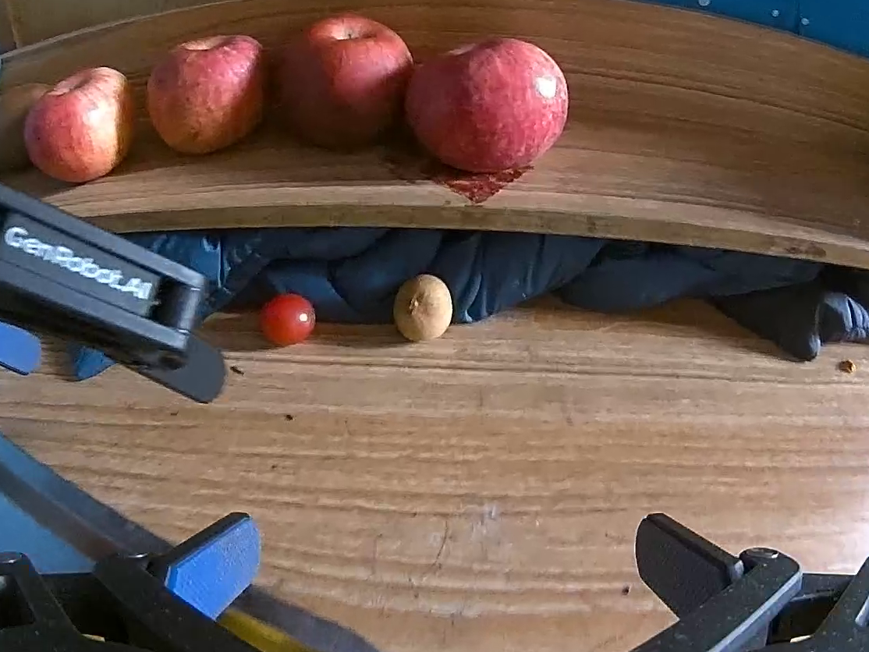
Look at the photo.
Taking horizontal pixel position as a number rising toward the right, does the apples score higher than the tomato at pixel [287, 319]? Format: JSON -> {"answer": "yes"}
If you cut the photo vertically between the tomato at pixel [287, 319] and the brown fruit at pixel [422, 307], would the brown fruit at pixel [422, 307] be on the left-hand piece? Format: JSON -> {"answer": "no"}
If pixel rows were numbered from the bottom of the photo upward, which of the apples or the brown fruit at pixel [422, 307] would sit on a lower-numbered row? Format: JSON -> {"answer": "the brown fruit"}
